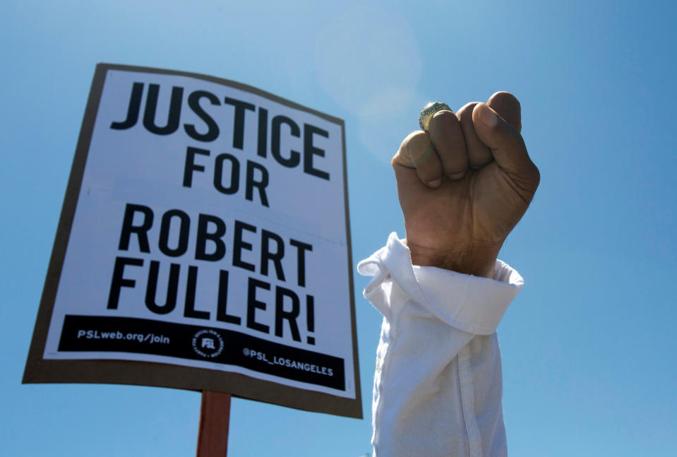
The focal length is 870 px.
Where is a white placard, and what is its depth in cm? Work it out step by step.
Location: (209, 234)
Edge pixels: (107, 68), (310, 390)
Span in the image = sqrt((310 - 107)^2 + (390 - 68)^2) = 381 px
Physical span: about 50.4 cm
Distance = focal length * physical span / span in the image = 870 * 50.4 / 381 = 115.1 cm
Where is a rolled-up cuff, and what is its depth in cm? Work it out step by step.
Location: (442, 289)
Edge pixels: (357, 266), (508, 304)
Span in the image = sqrt((508 - 357)^2 + (304 - 266)^2) = 156 px
Physical span: about 13.7 cm
Distance = focal length * physical span / span in the image = 870 * 13.7 / 156 = 76.4 cm
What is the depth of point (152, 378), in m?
0.985
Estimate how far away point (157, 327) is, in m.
1.030
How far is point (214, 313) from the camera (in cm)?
107.1
